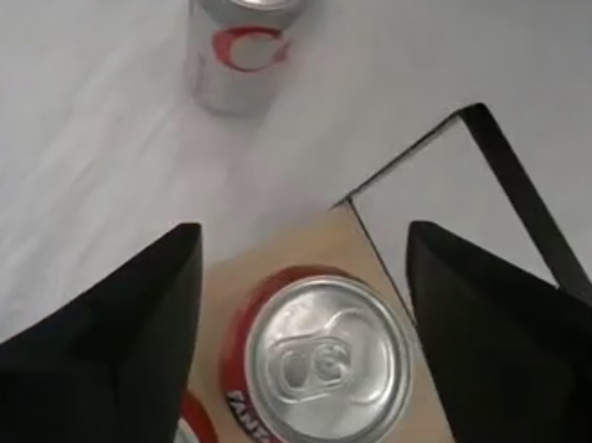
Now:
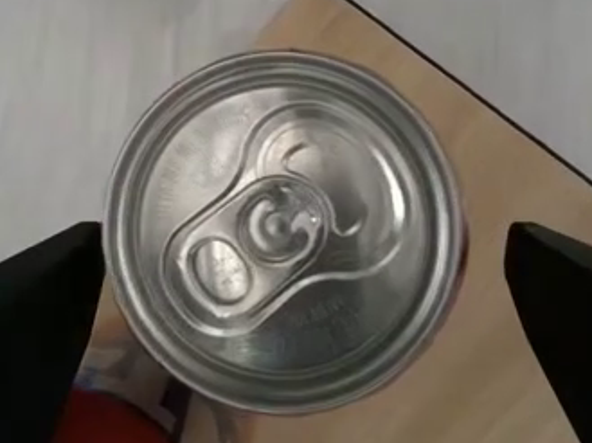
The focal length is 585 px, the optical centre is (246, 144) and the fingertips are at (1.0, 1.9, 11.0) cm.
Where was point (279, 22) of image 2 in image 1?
[313, 220]
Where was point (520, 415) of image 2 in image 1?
out of view
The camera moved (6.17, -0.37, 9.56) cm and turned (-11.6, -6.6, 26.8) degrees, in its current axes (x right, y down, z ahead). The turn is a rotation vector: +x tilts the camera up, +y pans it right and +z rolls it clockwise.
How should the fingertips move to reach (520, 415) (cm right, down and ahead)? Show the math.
Same point in image 1: out of view, so can't triangulate
Estimated depth ≈ 18.6 cm
Right of the camera = (x - centre x) · depth / focal length = (520 - 246) · 18.6 / 585 = 8.7 cm
Down from the camera = (y - centre y) · depth / focal length = (415 - 144) · 18.6 / 585 = 8.6 cm
Offset = (right, down, depth) - fingertips = (8.7, 8.6, 18.6) - (1.0, 1.9, 11.0) = (7.7, 6.7, 7.6) cm
If I closed now, would that point be between the fingertips? no
